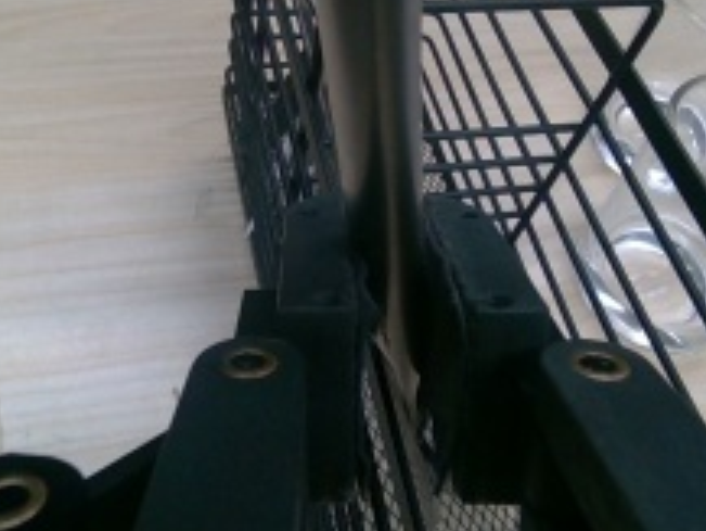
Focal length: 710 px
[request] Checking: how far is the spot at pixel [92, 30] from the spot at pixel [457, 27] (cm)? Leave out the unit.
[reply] 18.6
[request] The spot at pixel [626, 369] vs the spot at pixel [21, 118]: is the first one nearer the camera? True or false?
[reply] true
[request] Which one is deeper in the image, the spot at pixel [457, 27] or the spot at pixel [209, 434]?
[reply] spot at pixel [457, 27]
